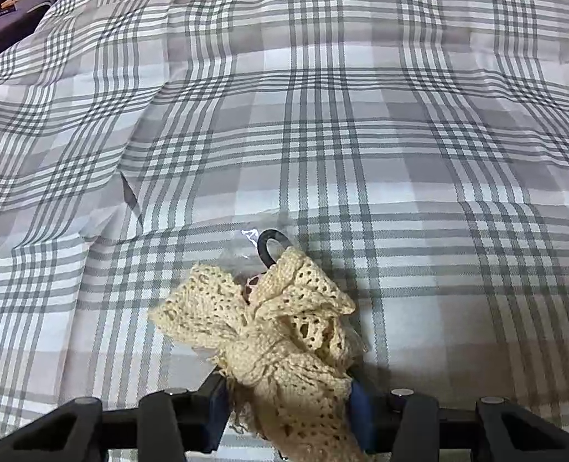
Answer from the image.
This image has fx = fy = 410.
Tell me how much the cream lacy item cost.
The photo can't show what it cost, so I can't tell.
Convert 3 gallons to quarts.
3 gallons is 12 quarts.
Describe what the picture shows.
A cream, lacy fabric item lies near a black gripper's jaws on a wrinkled grey-and-white plaid cloth, with a bit of clear plastic and a black loop at its top.
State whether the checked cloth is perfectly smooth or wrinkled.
Wrinkled in places
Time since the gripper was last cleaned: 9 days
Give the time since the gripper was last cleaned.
The gripper was last cleaned 9 days ago.
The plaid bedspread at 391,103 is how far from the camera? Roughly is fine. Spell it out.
Two hundred seventy-nine millimetres
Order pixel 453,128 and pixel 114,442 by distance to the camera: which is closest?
Pixel 114,442
